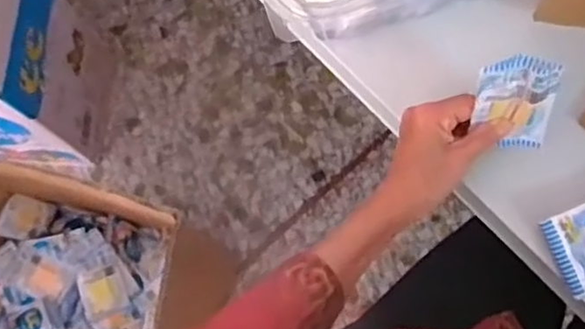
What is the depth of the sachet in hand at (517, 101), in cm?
53.1
